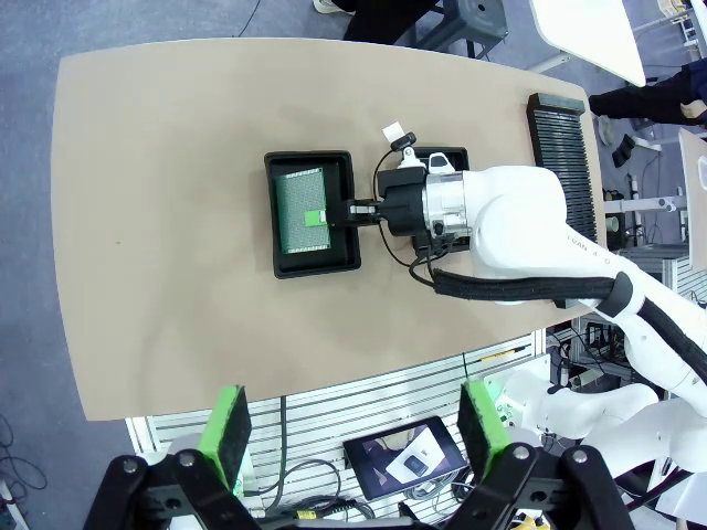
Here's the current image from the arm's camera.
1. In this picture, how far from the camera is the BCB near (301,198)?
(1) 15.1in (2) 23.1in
2
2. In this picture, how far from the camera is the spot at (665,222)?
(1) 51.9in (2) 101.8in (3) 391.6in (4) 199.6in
2
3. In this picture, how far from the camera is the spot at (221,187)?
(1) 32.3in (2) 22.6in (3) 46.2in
2
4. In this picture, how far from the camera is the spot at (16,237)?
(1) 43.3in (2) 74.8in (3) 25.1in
1
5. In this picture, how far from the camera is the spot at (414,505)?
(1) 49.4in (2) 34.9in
2
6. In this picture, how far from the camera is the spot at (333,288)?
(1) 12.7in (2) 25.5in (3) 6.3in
2
